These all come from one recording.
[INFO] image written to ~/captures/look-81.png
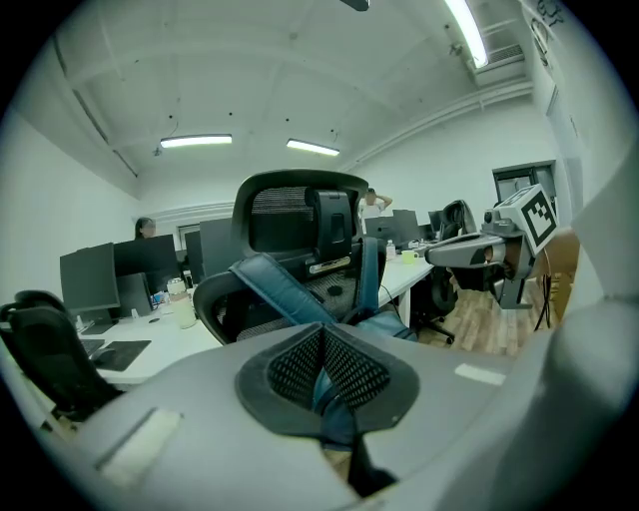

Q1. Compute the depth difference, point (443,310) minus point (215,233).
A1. About 1 ft further away.

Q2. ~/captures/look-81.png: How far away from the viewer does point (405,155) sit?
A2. Close to 8 ft.

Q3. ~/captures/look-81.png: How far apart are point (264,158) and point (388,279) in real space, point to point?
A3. It's about 12 ft.

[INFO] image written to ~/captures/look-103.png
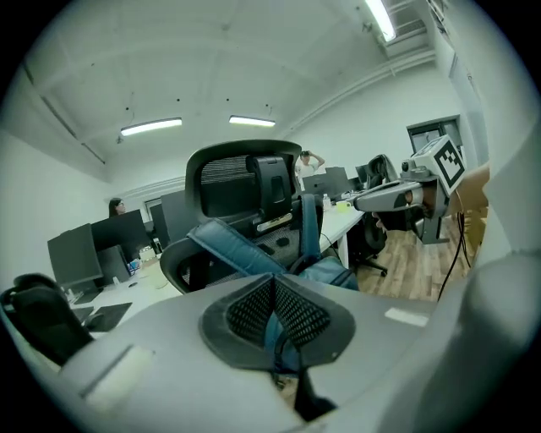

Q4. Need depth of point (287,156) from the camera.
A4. Somewhere near 1 ft.

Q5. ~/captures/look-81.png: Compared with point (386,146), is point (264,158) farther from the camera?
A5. yes

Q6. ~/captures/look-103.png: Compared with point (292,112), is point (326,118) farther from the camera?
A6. no

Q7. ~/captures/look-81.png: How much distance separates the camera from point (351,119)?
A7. Approximately 8 ft.

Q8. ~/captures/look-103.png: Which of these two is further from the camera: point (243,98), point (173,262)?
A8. Point (243,98) is the more distant one.

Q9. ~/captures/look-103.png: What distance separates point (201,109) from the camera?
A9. The camera is 7 ft from point (201,109).

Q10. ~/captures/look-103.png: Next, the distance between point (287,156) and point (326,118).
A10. 10 ft or so.

